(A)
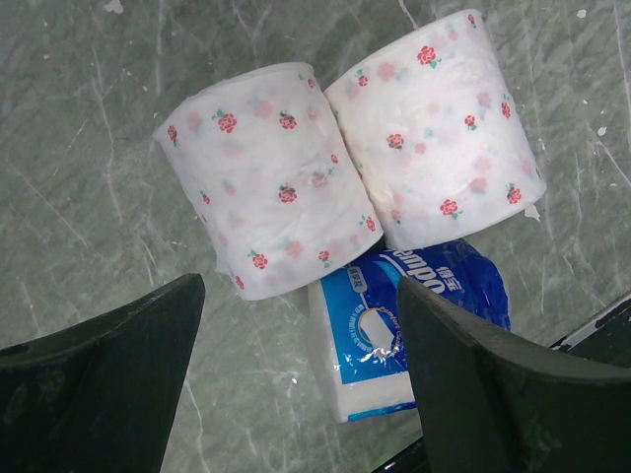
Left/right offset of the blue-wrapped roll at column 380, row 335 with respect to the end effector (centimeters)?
right: 4

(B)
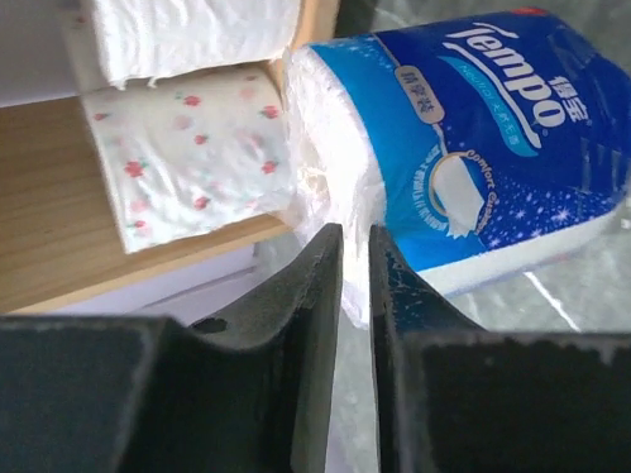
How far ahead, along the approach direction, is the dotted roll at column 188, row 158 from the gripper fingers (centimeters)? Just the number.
12

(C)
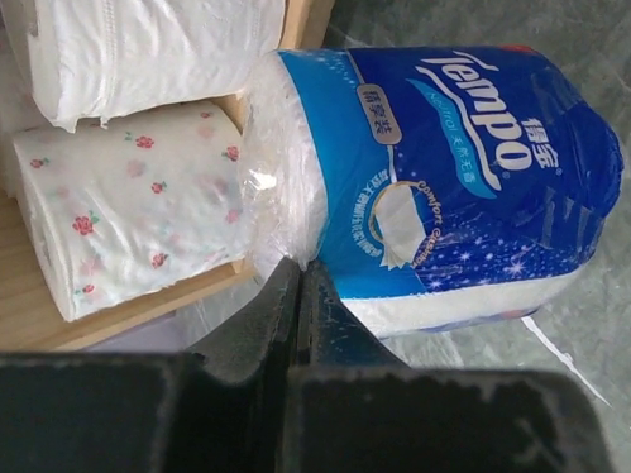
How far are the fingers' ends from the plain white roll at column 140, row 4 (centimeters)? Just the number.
13

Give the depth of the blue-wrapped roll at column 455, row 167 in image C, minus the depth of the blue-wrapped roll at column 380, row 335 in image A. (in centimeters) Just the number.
-9

